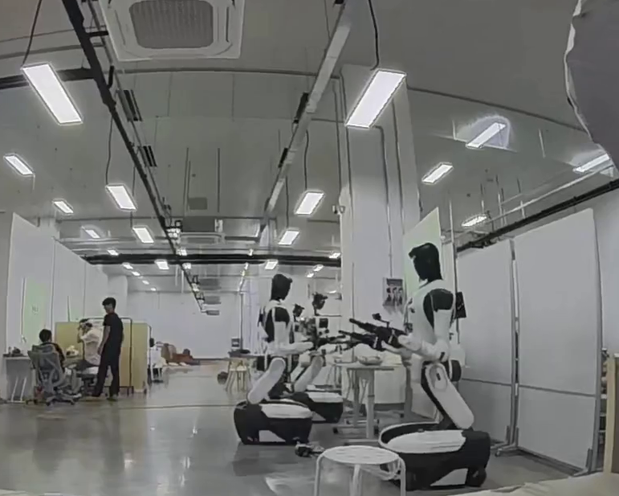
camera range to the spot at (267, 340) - 415.8 cm
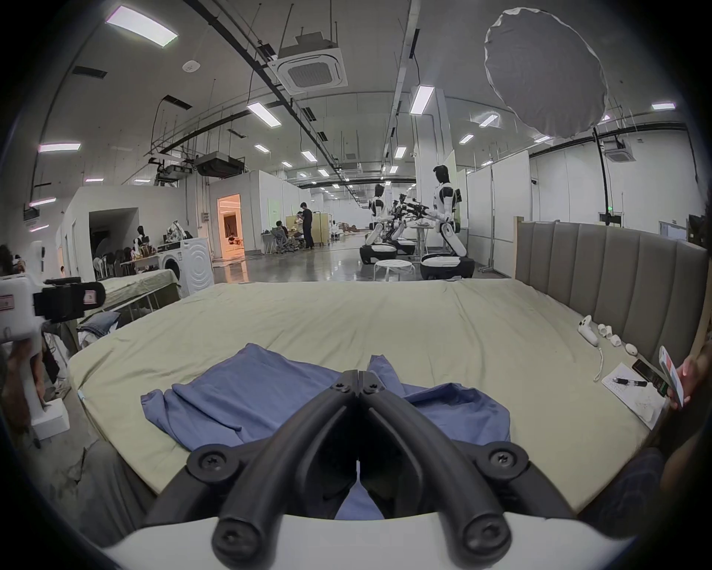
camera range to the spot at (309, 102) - 510.8 cm
